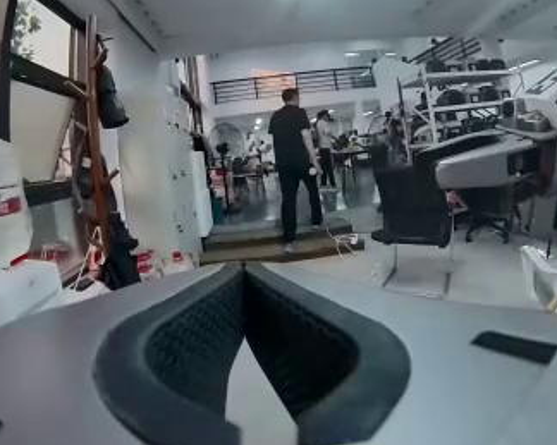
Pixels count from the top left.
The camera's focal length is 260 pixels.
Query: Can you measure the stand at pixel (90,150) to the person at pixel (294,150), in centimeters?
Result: 226.9 cm or so.
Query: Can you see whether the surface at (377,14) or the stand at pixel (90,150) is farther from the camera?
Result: The more distant is the surface at (377,14).
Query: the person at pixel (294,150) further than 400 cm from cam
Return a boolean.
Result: False
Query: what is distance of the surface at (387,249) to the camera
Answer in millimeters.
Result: Its depth is about 2788 mm.
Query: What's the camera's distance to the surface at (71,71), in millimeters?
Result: Around 1554 mm.
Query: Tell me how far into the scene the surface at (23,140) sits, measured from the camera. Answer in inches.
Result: The surface at (23,140) sits about 47.7 in away.
